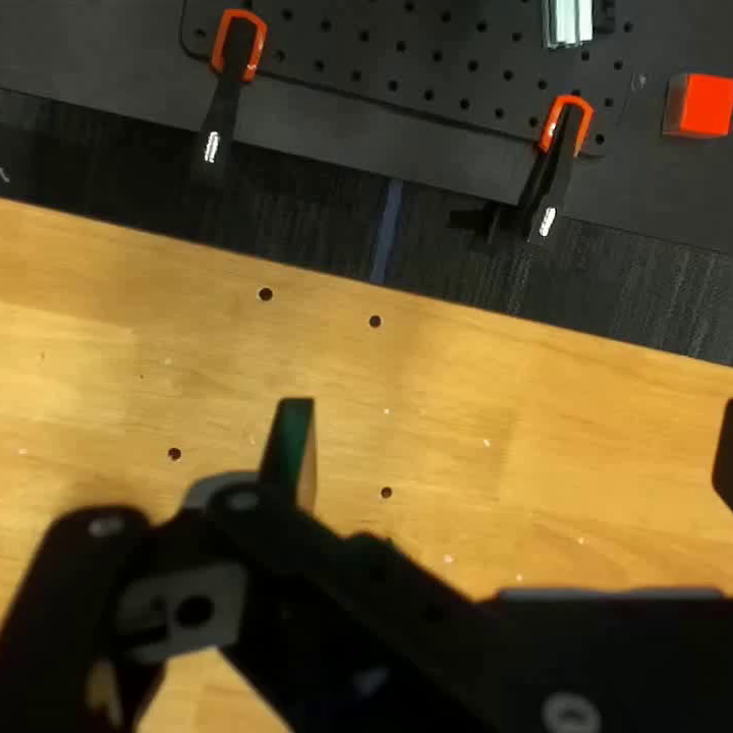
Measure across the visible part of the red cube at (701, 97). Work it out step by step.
Actual size ≈ 4.6 cm
Edge pixels: (696, 138), (705, 74)
Size in pixels = √((705 − 696)² + (138 − 74)²) = 65 px
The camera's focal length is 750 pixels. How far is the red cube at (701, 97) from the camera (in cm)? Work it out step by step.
Depth = focal length × actual size / size in pixels = 750 × 4.6 / 65 = 53.1 cm
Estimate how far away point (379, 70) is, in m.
0.520
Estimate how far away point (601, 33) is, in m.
0.540
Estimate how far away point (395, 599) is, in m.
0.086
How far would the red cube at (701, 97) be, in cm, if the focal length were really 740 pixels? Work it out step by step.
Depth = focal length × actual size / size in pixels = 740 × 4.6 / 65 = 52.4 cm
